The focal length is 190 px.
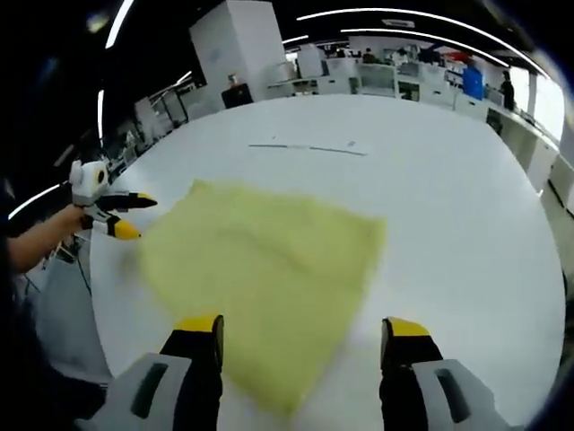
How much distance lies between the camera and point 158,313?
0.18 meters

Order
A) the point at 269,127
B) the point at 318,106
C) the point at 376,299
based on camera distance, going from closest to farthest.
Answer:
the point at 376,299
the point at 269,127
the point at 318,106

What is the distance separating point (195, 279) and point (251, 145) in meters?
0.36

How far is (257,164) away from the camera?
35.6 cm

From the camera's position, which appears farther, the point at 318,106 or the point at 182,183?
the point at 318,106

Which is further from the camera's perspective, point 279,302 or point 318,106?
point 318,106

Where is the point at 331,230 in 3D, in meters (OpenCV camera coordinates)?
(0.036, 0.000, 0.201)

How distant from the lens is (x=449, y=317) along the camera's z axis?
113mm

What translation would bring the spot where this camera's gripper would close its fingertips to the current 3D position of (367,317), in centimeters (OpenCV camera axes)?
(4.7, 1.7, 1.1)

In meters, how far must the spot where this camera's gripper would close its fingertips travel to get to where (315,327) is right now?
0.03

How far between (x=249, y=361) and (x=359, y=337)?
0.10 m

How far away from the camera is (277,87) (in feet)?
7.13

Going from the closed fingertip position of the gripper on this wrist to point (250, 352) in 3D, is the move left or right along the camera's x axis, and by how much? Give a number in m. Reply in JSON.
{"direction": "left", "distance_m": 0.052}

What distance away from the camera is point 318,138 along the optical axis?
0.38 meters

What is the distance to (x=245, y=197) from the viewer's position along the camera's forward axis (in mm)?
274

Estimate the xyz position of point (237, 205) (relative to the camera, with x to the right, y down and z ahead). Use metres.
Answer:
(-0.087, -0.036, 0.263)

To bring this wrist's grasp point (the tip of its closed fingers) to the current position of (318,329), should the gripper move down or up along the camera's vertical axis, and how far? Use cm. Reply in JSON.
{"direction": "down", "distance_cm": 2.5}

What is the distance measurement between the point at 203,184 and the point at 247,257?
23.3 centimetres

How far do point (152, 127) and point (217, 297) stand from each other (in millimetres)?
5618

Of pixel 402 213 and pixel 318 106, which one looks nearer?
pixel 402 213

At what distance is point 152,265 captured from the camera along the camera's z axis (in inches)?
9.02

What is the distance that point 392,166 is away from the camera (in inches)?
10.50

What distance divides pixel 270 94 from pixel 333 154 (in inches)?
105.62

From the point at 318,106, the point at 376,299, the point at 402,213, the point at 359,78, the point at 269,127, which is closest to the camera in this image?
the point at 376,299

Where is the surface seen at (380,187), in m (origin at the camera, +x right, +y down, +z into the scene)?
(0.115, -0.059, 0.241)

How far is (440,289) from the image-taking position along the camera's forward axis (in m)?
0.13

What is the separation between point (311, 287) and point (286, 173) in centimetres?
20.8
